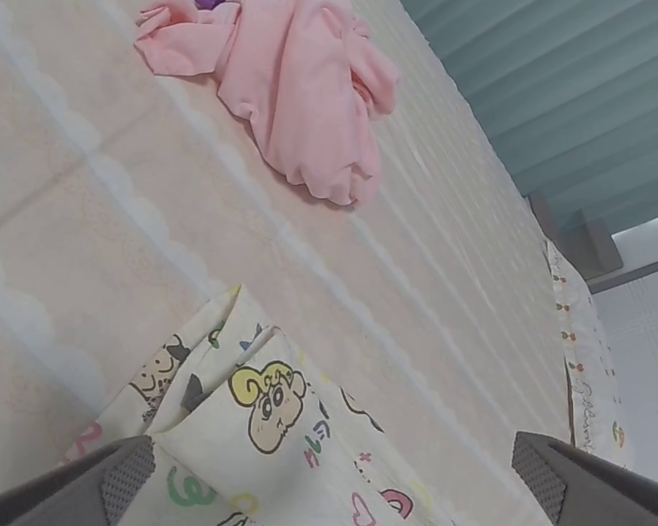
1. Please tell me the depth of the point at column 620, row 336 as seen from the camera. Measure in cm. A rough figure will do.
113 centimeters
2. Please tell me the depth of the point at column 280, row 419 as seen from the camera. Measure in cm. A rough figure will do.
17 centimeters
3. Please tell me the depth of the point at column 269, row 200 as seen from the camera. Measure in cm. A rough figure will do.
25 centimeters
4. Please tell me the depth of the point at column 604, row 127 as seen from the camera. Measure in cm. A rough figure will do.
126 centimeters
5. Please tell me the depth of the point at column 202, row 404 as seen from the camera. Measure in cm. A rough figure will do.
13 centimeters
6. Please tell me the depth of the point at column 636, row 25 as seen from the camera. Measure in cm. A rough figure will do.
97 centimeters
